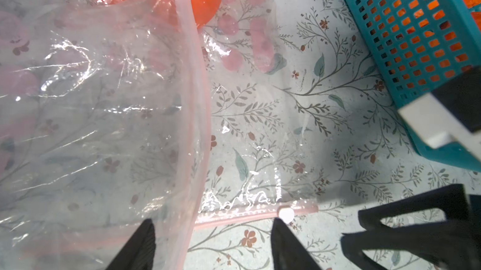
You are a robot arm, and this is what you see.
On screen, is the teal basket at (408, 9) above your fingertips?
Yes.
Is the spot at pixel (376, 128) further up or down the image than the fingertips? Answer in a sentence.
The spot at pixel (376, 128) is further up in the image.
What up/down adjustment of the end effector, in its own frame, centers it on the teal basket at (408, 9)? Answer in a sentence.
Go 7.9 cm up.
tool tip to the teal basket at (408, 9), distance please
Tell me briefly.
About 28.7 cm from the teal basket.
